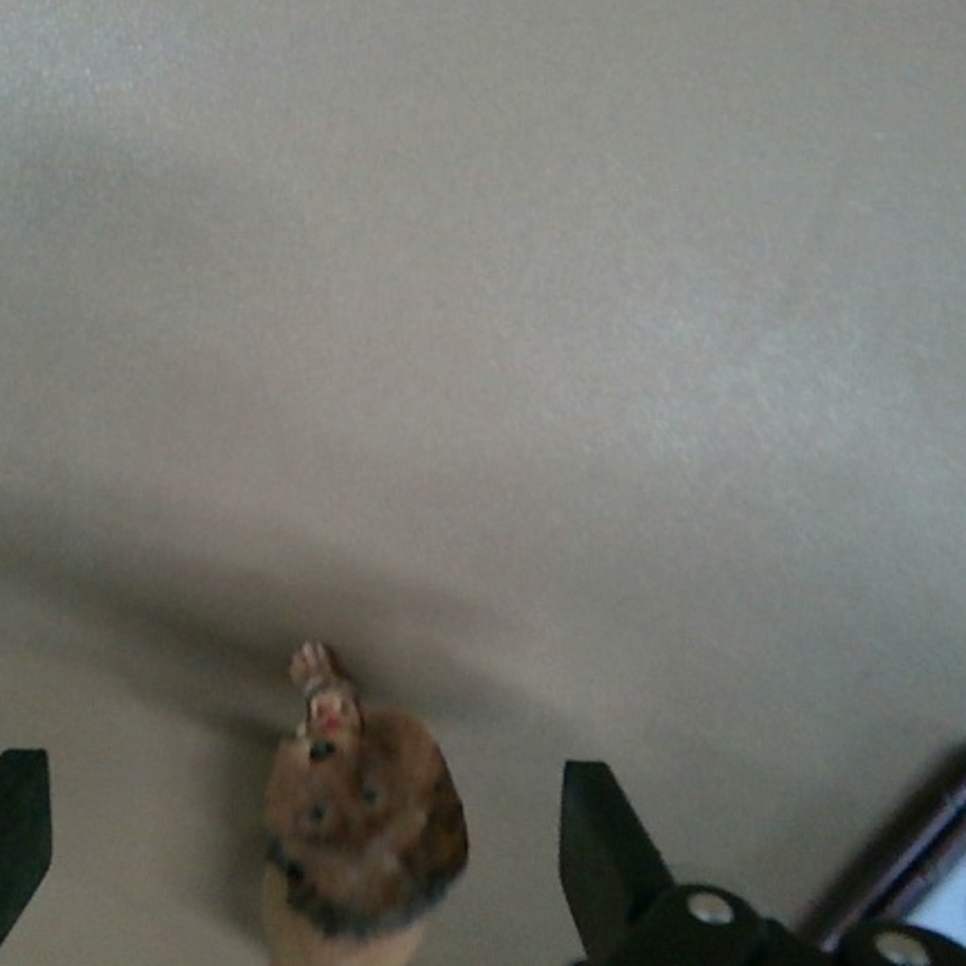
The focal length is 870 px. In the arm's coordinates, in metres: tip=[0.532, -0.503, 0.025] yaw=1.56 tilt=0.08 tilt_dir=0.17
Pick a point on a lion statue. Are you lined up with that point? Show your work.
Lion statue: pixel (362, 816)
Where the gripper would land: (307, 812)
Error right in the image ≈ 0.011 m
Error up in the image ≈ 0.019 m
Image right, in the arm's axes = (cos(yaw), sin(yaw)) = (cos(1.56), sin(1.56)) = (0.011, 1.000)
Image up, in the arm's axes = (-sin(yaw), cos(yaw)) = (-1.000, 0.011)
Move = error right × image right + error up × image up = 0.011 × (0.011, 1.000) + 0.019 × (-1.000, 0.011) = (-0.019, 0.011) m
Goal = tip + move = (0.532, -0.503) + (-0.019, 0.011) = (0.513, -0.492) m
Distance to move = √((-0.019)² + 0.011²) = 0.022 m
Lined up (within 0.02 m)? 0.022 ≥ 0.02, so no
